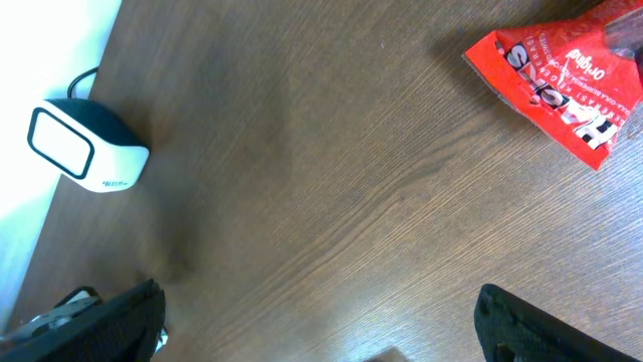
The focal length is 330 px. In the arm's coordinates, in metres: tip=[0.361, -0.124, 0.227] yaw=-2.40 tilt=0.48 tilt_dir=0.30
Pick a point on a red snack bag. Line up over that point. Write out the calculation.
Red snack bag: at (557, 65)
Going straight down, the gripper lands at: (427, 165)
Offset right in the image: about 0.081 m
Offset up in the image: about 0.081 m
Image right, in the arm's axes = (cos(yaw), sin(yaw)) = (cos(-2.40), sin(-2.40)) = (-0.737, -0.675)
Image up, in the arm's axes = (-sin(yaw), cos(yaw)) = (0.675, -0.737)
Move = offset right * image right + offset up * image up = 0.081 * (-0.737, -0.675) + 0.081 * (0.675, -0.737) = (-0.005, -0.114) m
Goal = tip + move = (0.361, -0.124) + (-0.005, -0.114) = (0.356, -0.238) m
Distance to move = sqrt((-0.005)^2 + (-0.114)^2) = 0.114 m
Lined up to begin with (within 0.02 m)? 0.114 >= 0.02, so no
